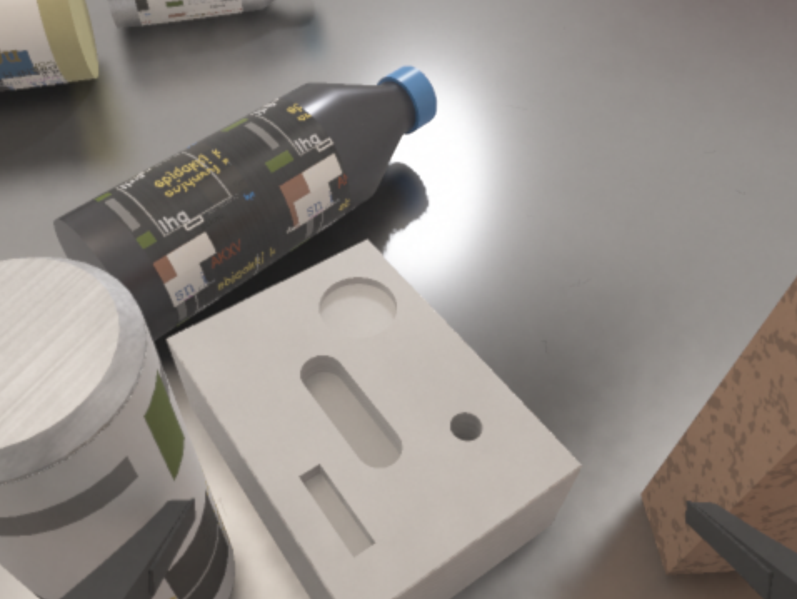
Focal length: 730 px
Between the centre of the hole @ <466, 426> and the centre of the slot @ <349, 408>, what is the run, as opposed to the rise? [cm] 3.7
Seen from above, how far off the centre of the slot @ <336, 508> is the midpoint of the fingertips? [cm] 3.2
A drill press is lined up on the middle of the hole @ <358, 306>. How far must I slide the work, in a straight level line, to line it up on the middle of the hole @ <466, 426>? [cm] 5.9
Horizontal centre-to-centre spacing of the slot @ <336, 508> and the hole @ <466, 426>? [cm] 4.8
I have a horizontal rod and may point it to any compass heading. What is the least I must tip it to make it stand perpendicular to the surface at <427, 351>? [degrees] 90
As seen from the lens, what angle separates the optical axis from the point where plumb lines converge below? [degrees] 39
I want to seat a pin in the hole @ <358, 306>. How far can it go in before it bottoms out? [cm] 0.4
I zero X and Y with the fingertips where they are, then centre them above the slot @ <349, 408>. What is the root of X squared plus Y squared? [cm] 5.8
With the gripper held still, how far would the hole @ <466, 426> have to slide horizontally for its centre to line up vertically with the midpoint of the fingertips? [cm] 4.9
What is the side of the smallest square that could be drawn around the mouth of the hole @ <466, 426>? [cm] 1.0
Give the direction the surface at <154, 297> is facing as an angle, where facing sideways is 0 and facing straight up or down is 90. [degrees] 18
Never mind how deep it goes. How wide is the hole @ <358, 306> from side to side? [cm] 2.8
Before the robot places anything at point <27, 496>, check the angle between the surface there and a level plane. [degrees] 90
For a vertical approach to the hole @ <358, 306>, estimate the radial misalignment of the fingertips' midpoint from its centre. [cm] 9.7
